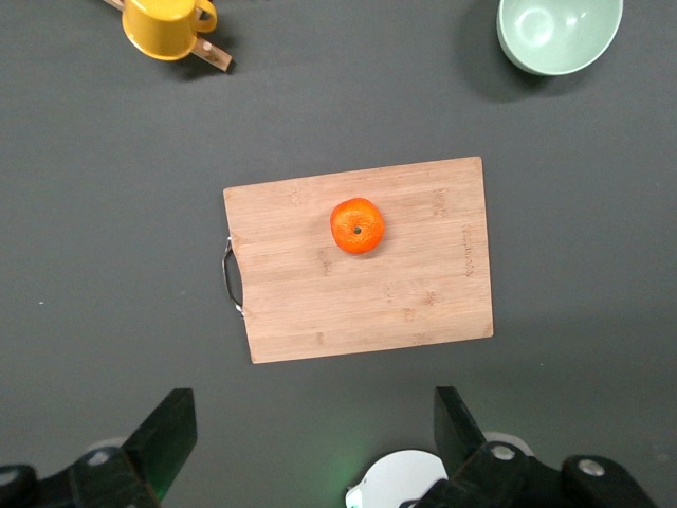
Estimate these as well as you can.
In this picture, how far from the camera is the cutting board seen at (315, 301)? Use a full sentence.
The cutting board seen at (315, 301) lies at roughly 54.8 cm from the camera.
Looking at the image, does the orange seen at (358, 227) sit to the right of the end effector? (Y/N)
Y
Relative to my gripper, is the yellow cup seen at (163, 26) on the left or the right? Use a full sentence.
The yellow cup seen at (163, 26) lies to the gripper's left.
Where does the cutting board seen at (315, 301) sit, left or right, with respect to the gripper? Use a full sentence.
The cutting board seen at (315, 301) lies to the gripper's left.
Looking at this photo, what's the depth of the orange seen at (358, 227)? Use a full sentence.
The depth at the orange seen at (358, 227) is 47.6 cm.
Along the line the hand is pointing, how far ahead of the fingertips does the yellow cup seen at (163, 26) lie? Use a full sentence.
Counting only the direction the gripper points, the yellow cup seen at (163, 26) is ahead of the jaw tips by 27.2 cm.
